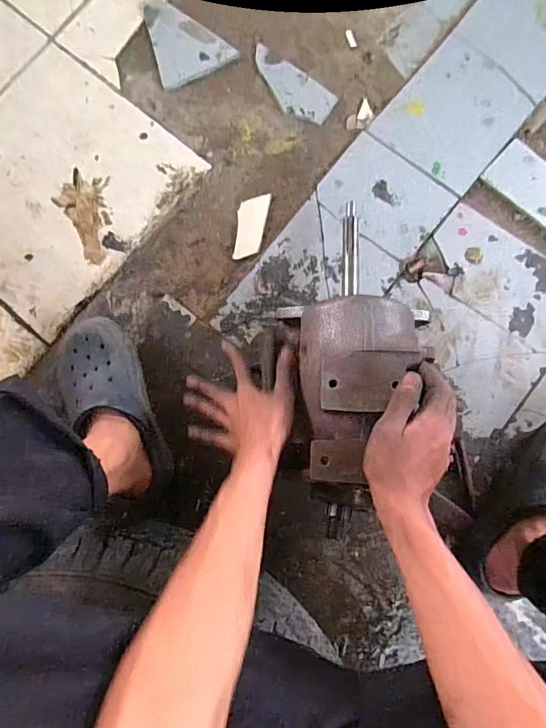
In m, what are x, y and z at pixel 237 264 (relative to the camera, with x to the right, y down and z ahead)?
(-0.057, -0.158, 0.707)

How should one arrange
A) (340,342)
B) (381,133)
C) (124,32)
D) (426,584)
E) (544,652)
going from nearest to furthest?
1. (426,584)
2. (340,342)
3. (544,652)
4. (381,133)
5. (124,32)

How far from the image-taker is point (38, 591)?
366 millimetres

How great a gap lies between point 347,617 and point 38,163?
0.88 m

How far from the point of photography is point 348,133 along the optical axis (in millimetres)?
734

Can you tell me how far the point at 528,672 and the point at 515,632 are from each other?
382 millimetres

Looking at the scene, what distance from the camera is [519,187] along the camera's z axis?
2.276 feet

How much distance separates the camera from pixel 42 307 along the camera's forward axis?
729 mm

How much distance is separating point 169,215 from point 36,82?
14.46 inches

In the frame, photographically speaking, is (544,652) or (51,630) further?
(544,652)

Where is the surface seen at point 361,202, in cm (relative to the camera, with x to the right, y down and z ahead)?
(14.0, -25.5, 70.1)

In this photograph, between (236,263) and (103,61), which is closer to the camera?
(236,263)

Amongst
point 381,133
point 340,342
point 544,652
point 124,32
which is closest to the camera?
point 340,342

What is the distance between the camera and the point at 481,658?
0.30 m

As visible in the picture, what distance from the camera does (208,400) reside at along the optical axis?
55.7cm

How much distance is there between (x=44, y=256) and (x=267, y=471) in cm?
56.7

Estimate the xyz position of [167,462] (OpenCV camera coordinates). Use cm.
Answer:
(-15.1, 14.1, 63.3)

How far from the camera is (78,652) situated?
1.239 feet

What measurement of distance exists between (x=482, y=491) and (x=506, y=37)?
721 millimetres

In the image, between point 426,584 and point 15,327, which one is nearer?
point 426,584

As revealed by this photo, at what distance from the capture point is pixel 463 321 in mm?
664

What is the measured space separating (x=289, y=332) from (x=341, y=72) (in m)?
0.50

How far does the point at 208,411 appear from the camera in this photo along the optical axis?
0.55 m
